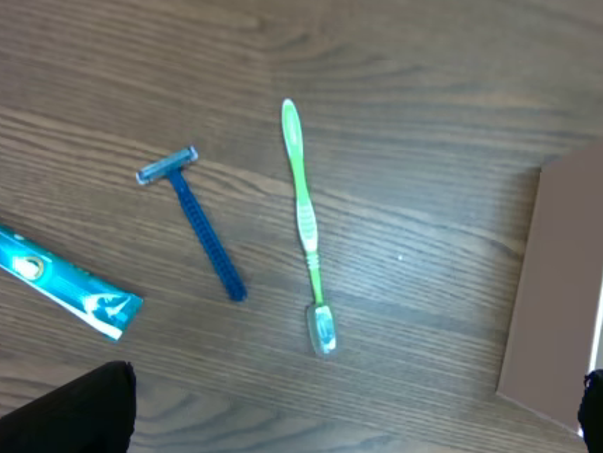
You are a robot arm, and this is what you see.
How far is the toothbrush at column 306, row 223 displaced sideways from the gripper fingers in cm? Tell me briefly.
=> Estimate: 4.0 cm to the left.
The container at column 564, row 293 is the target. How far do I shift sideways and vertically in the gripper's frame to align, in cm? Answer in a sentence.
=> To line the gripper up with the container at column 564, row 293 in its own frame, it should move 12.8 cm to the right and 9.4 cm down.
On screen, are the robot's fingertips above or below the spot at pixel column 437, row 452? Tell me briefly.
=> The robot's fingertips appear above the spot at pixel column 437, row 452 in the photo.
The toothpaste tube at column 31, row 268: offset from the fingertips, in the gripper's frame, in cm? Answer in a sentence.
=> Move the gripper 21.2 cm to the left, 8.1 cm down and 17.6 cm forward.
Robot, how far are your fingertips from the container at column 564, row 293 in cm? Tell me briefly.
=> roughly 23.1 cm
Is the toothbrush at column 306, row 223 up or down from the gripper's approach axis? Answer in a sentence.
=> In the end effector's frame, pointing straight at the toothbrush at column 306, row 223 requires the gripper to move down.
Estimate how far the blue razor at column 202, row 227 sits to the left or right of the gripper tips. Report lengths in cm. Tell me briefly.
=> Estimate: 11.2 cm to the left.
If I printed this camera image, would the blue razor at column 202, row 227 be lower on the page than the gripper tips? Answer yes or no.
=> No.
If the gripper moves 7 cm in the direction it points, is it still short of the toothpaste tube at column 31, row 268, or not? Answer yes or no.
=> Yes.
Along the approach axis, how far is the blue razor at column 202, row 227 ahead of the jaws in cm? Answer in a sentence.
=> I'd say 21.4 cm.
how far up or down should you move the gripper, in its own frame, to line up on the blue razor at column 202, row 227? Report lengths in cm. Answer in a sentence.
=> The gripper's vertical error to the blue razor at column 202, row 227, expressed in its own frame, is 7.0 cm down.
